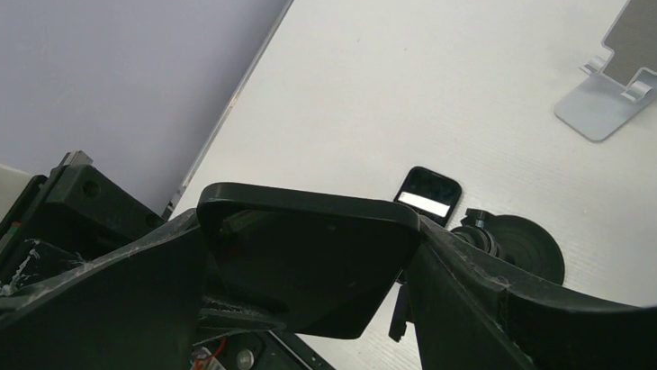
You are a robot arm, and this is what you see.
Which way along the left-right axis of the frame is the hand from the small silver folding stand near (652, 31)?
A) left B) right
A
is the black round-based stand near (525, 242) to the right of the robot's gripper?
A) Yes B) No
A
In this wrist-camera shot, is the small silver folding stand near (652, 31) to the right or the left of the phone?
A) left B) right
B
